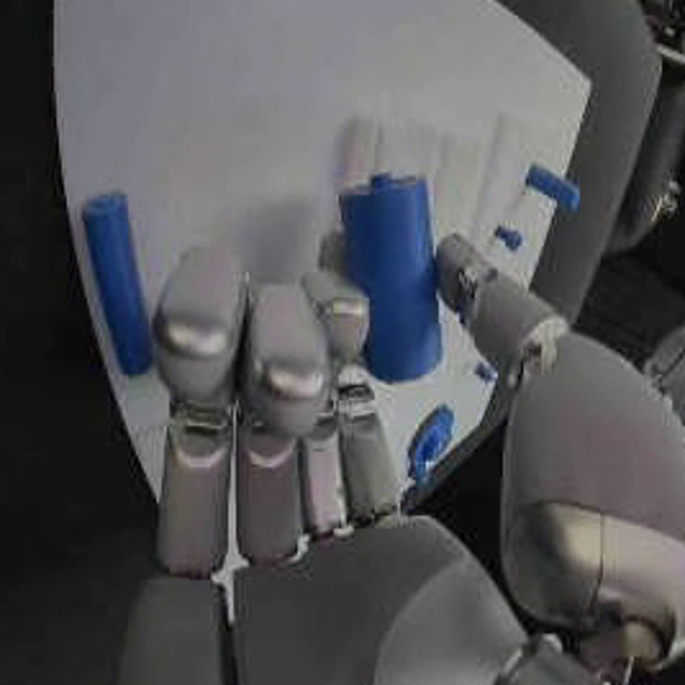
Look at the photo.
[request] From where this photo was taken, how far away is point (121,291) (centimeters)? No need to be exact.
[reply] 10 cm.
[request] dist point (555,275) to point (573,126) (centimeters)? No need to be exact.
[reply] About 21 cm apart.
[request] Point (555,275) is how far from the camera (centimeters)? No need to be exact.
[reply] The camera is 42 cm from point (555,275).
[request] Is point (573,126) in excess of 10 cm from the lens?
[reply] yes
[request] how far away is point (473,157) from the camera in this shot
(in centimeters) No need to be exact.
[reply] It's roughly 19 cm from the lens.
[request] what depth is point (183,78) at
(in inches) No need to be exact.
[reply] Depth: 4 in.
